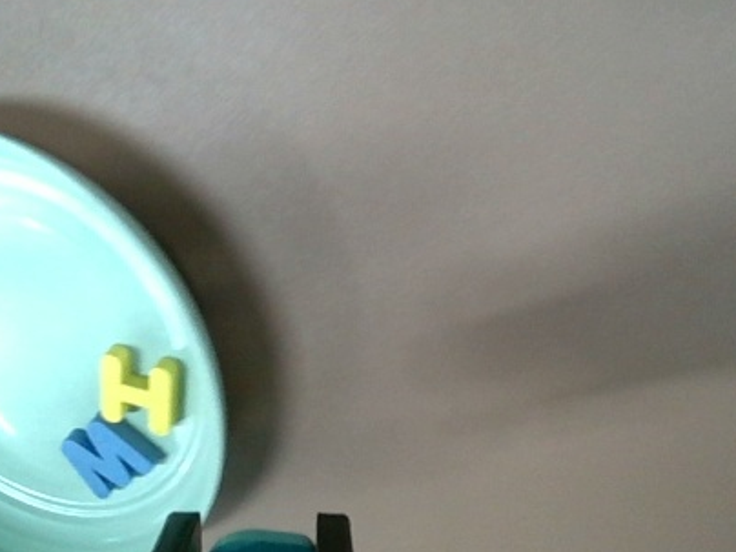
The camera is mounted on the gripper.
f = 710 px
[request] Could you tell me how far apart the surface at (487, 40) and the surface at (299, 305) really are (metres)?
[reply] Estimated: 0.103 m.
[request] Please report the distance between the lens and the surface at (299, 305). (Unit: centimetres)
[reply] Close to 24.3 cm.
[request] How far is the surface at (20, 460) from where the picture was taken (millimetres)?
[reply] It's about 301 mm away.
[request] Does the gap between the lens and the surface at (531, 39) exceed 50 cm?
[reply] No.
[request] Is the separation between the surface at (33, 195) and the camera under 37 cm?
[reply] Yes.
